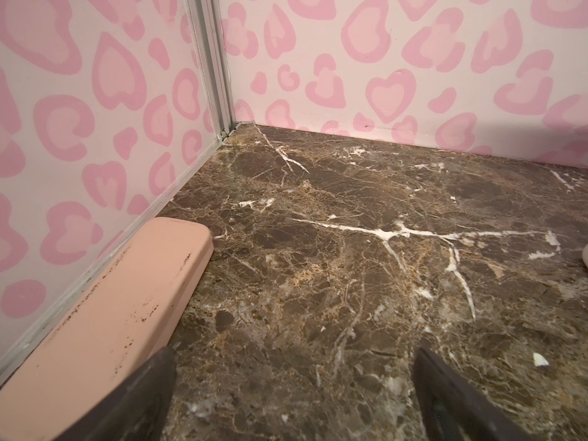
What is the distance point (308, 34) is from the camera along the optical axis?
1.223ft

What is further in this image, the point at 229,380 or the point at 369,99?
the point at 369,99

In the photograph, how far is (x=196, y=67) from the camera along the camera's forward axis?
0.40m

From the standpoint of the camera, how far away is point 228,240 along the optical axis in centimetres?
26.1

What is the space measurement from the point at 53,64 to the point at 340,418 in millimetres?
363

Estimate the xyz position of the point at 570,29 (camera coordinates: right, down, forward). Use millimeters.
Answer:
(331, -214, 299)

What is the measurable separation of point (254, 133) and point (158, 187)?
0.17m

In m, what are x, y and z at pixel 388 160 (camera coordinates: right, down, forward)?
(0.138, -0.082, 0.365)

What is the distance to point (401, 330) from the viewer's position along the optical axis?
0.20 metres

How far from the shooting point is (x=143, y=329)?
0.551ft

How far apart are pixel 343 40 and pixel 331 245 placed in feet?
0.97

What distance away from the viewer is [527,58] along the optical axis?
325 millimetres

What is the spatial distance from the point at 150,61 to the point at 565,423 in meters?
0.50

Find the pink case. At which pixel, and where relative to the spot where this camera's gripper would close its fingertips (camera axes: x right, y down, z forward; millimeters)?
[101,335], offset (-128, 21, 71)

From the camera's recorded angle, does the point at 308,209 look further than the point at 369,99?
No

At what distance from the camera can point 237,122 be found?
497 mm

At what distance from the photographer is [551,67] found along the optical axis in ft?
1.06

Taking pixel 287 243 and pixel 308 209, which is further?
pixel 308 209
